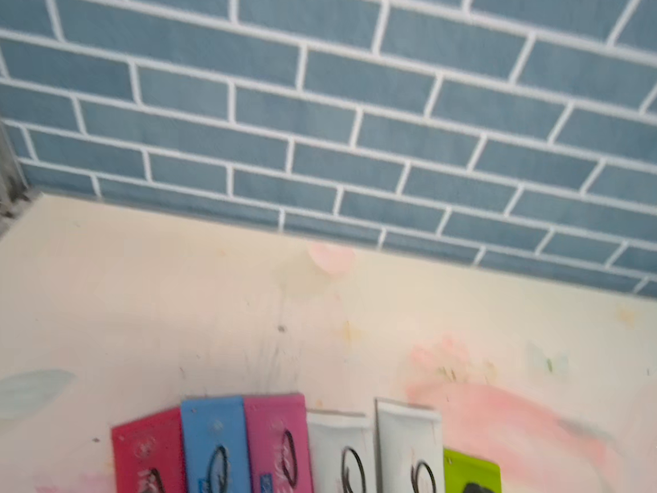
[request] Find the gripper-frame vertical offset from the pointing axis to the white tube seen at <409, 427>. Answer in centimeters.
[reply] 14.0 centimeters down
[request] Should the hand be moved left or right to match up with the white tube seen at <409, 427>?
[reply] right
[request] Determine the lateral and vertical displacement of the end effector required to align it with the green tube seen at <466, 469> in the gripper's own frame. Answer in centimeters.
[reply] 10.8 centimeters to the right, then 15.5 centimeters down
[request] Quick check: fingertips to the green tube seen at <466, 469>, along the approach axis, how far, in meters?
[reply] approximately 0.120 meters
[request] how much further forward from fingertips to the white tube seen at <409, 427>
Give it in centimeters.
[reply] approximately 14.2 centimeters
